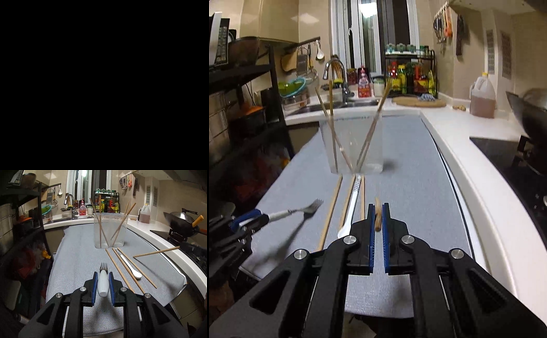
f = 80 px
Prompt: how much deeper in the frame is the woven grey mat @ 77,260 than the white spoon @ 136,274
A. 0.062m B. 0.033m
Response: A.

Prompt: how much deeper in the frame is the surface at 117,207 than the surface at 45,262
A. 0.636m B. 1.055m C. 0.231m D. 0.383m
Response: D.

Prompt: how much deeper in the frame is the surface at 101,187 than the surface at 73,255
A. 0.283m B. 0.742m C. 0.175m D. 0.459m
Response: B.

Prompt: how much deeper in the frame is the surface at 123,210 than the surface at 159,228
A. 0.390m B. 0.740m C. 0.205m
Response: A.

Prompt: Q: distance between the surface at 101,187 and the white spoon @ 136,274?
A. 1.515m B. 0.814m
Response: A.

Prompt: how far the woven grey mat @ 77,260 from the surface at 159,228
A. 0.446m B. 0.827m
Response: B.

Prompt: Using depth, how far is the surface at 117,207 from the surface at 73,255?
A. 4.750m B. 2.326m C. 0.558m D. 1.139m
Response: D.

